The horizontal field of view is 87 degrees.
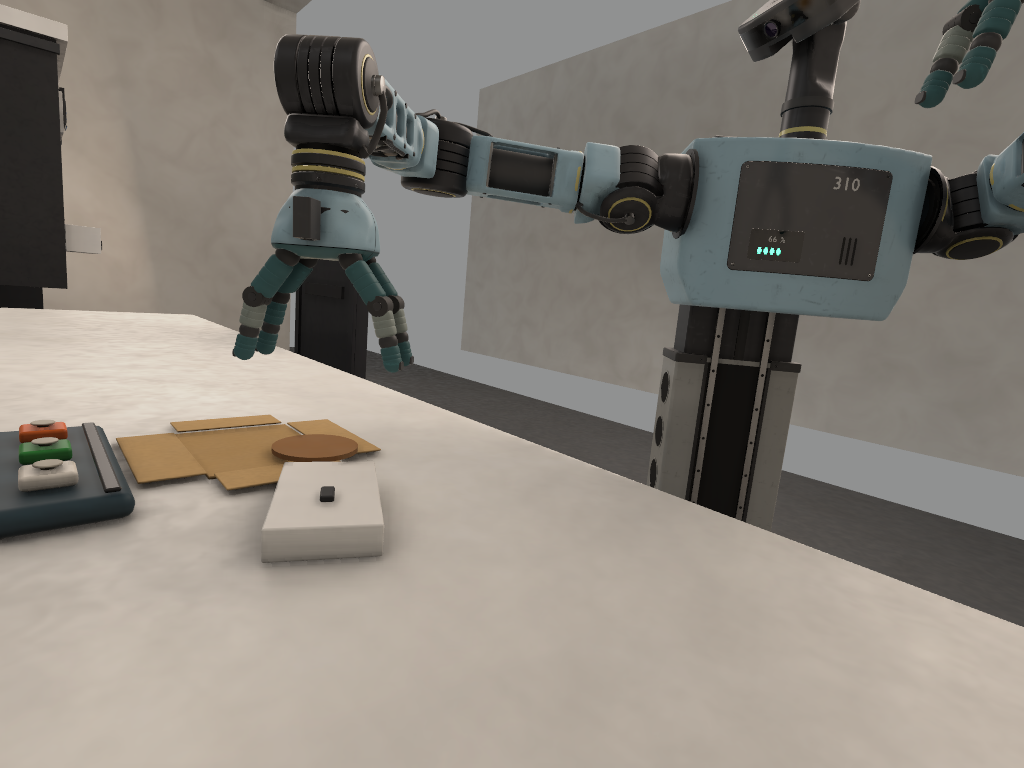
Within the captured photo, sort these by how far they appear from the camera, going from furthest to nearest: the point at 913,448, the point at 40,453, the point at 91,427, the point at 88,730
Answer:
the point at 913,448, the point at 91,427, the point at 40,453, the point at 88,730

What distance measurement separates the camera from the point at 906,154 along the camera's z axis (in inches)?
27.96

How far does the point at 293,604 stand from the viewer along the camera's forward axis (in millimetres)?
362

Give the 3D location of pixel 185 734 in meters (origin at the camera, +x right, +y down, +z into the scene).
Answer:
(-0.154, 0.165, 0.254)

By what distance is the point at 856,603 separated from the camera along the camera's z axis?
1.407 ft

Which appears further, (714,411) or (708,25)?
(708,25)

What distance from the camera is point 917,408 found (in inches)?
173.13

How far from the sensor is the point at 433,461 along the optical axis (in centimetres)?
68.5

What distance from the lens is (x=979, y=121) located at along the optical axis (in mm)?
4039

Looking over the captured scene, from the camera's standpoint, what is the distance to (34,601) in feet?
1.119

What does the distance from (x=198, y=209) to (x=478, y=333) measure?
13.455 ft

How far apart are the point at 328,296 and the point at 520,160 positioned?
119.7cm

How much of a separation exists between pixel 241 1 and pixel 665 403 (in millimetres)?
7327

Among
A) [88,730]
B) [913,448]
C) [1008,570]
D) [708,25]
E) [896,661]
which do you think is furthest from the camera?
[708,25]

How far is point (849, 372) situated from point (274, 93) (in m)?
6.829

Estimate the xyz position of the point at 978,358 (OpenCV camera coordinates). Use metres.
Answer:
(3.538, -0.193, 4.102)

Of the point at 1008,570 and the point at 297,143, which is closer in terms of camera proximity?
the point at 297,143

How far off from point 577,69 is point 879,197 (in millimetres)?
7239

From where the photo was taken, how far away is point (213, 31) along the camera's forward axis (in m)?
5.853

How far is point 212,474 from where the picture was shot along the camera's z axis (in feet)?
1.857

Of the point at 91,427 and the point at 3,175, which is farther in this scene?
the point at 3,175

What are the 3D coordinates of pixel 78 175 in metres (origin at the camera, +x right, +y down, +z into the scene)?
(-4.279, -2.058, 5.338)

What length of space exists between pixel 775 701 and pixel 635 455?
11.055ft
